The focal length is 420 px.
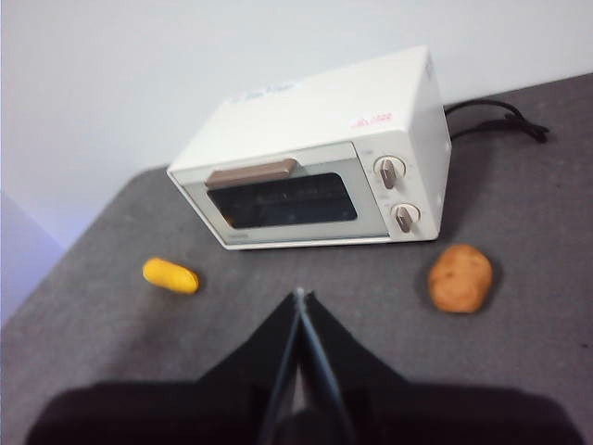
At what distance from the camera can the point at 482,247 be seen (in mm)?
550

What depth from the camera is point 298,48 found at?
0.83 meters

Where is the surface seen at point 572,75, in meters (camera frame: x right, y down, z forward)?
(0.472, -0.256, 0.736)

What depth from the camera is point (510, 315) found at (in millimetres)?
468

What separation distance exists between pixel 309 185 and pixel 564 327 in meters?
0.33

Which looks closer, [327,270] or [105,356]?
[327,270]

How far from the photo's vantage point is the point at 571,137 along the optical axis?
0.63m

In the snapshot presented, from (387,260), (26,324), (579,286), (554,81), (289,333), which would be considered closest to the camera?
(289,333)

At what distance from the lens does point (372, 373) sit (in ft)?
0.27

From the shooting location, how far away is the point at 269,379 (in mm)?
79

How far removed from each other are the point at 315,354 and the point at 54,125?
1304 millimetres

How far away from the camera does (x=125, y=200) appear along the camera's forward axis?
1094 mm

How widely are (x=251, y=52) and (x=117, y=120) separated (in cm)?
44.8

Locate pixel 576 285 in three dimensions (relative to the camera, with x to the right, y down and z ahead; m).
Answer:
(0.301, 0.071, 0.463)

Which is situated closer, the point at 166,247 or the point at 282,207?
the point at 282,207

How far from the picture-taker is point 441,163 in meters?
0.59

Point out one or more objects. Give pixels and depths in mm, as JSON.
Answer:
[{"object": "potato", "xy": [460, 278], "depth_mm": 466}]

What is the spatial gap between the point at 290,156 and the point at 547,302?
337 millimetres
